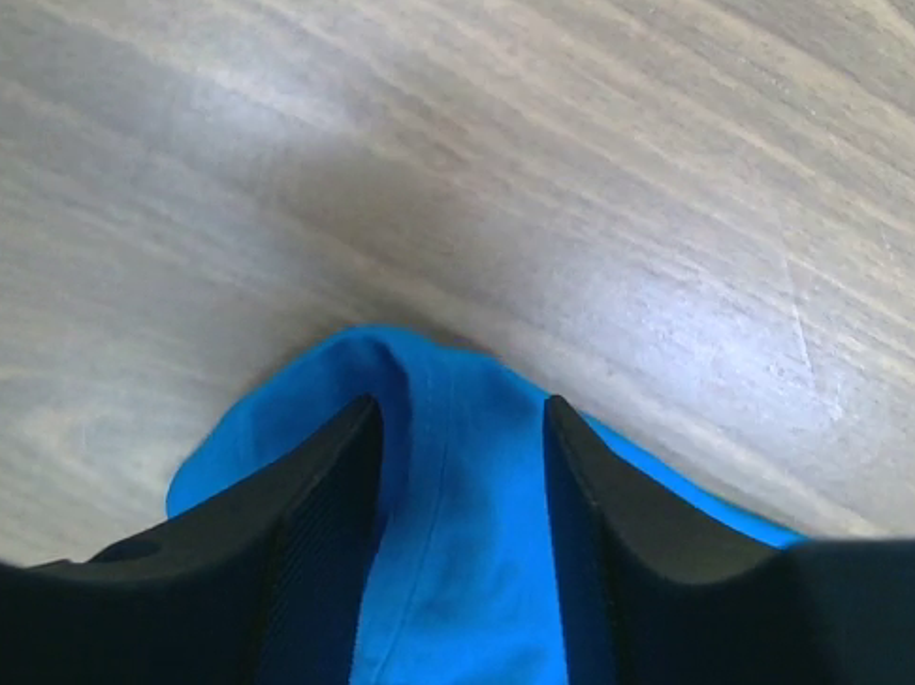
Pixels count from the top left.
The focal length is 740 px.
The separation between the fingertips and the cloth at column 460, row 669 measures 6.7 cm.
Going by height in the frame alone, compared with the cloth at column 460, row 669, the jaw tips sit higher.
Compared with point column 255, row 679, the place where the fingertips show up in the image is higher.
